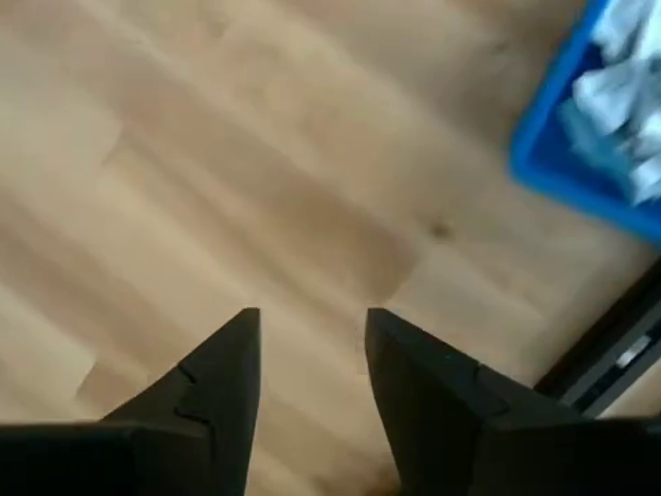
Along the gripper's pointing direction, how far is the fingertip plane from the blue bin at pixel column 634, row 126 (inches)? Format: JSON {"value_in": 2.9}
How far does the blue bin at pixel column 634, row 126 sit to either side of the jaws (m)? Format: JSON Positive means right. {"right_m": 0.122}
